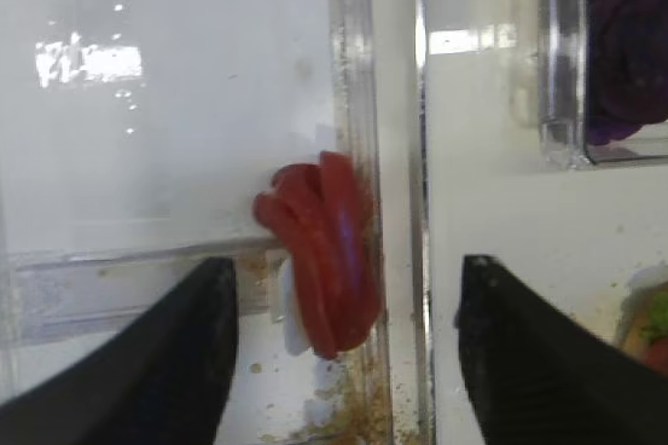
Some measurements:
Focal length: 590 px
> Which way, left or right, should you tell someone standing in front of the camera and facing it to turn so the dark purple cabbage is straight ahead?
Left.
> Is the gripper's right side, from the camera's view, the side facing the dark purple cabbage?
Yes.
